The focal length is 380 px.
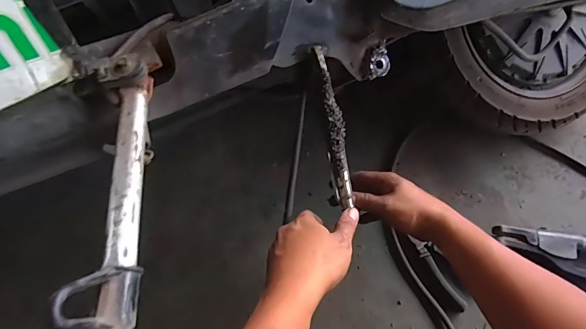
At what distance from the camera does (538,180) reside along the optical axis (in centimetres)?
66.7

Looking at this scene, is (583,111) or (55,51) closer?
(55,51)

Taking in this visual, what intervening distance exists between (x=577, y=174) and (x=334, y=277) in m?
0.590

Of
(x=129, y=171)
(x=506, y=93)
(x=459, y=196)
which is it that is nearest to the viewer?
(x=129, y=171)

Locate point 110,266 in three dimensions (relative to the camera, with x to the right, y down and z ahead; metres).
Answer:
(-0.135, 0.076, 0.304)

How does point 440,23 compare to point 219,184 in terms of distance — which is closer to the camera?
point 440,23

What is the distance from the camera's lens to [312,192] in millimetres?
703

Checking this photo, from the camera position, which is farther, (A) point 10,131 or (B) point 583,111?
(B) point 583,111

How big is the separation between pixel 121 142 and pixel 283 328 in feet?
0.714

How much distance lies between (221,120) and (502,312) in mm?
555

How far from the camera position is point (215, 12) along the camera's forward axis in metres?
0.409

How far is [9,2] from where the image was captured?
0.351 m

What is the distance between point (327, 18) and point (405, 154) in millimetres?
346

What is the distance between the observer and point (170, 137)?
712mm

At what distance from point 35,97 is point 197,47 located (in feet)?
0.529

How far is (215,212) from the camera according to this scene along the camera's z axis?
707 mm

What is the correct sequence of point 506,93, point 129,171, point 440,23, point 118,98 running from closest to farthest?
point 129,171
point 118,98
point 440,23
point 506,93

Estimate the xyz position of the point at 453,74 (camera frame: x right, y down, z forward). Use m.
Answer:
(0.272, -0.152, 0.609)

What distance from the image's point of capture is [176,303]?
68.3 cm

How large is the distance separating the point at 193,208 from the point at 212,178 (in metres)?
0.061

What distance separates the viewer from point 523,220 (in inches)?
25.16

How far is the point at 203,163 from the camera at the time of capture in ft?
2.358

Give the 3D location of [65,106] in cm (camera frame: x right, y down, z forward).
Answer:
(-22.7, -5.9, 40.9)
